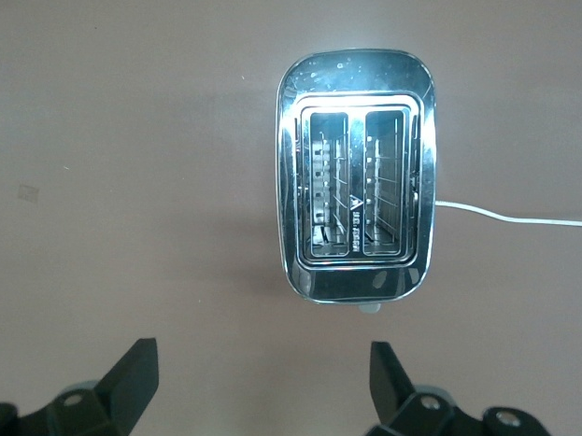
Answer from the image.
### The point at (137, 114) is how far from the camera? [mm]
520 mm.

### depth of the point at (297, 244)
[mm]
362 mm.

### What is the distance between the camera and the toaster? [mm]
352 mm.

